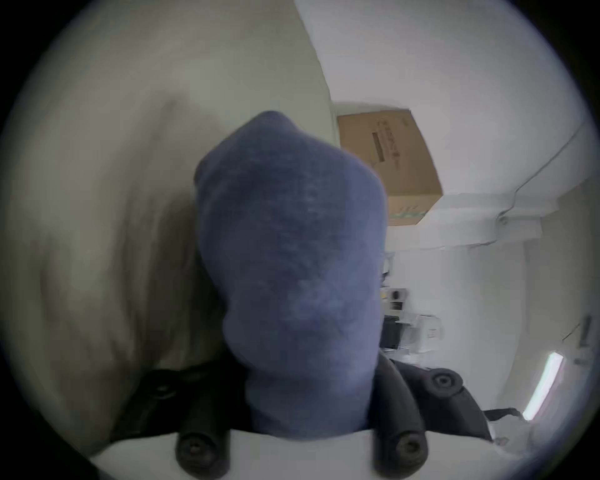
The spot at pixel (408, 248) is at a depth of 283.8 cm.
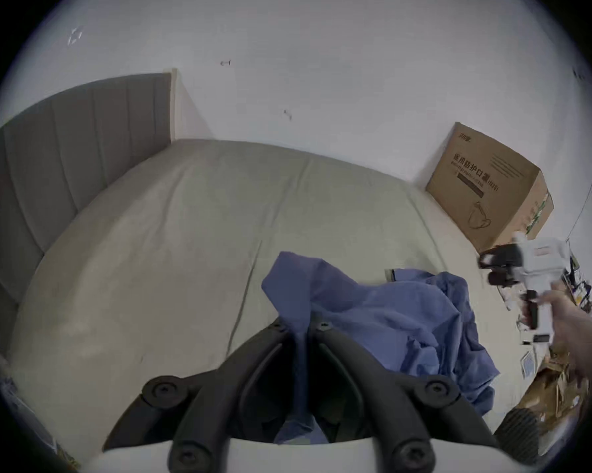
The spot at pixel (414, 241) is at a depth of 48.0 cm.
